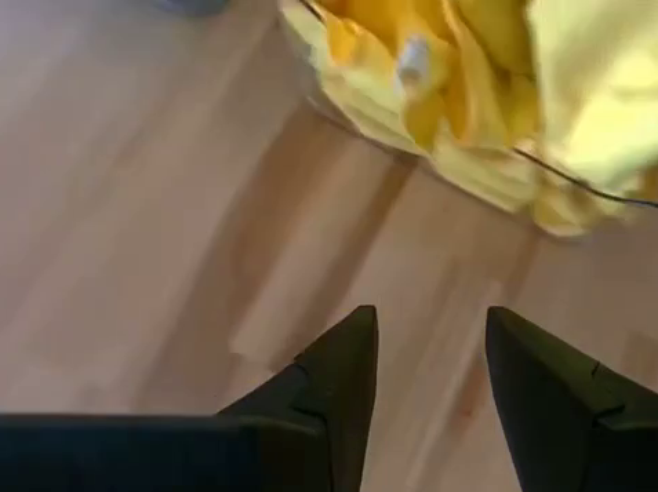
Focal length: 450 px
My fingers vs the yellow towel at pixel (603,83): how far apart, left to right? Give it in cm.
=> right by 8.3 centimeters
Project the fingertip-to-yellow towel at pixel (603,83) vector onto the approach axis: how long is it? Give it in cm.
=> approx. 11.9 centimeters
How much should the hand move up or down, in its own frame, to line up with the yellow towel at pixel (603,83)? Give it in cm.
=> up by 5.9 centimeters
